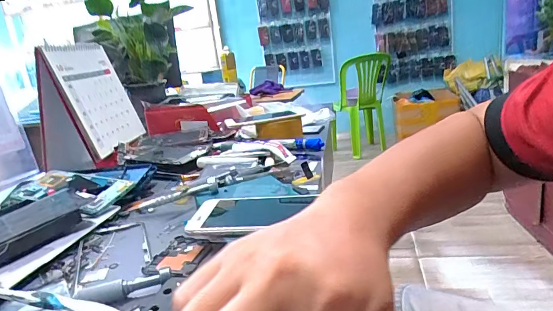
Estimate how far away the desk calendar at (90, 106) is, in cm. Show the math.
Opposite edges: (91, 42), (91, 169)
True span ≈ 24.5 cm
Span in the image = 169 − 42 = 127 px
Focal length ≈ 380 px
Distance from the camera = focal length × true span / span in the image = 380 × 24.5 / 127 = 73.3 cm
